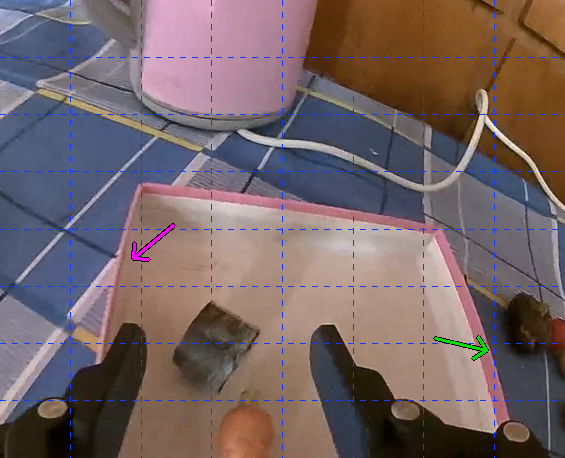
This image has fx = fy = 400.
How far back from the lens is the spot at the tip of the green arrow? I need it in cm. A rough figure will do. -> roughly 18 centimeters
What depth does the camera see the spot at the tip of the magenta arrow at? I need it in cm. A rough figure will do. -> roughly 18 centimeters
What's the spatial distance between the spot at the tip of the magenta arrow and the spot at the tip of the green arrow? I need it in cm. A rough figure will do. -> roughly 19 centimeters
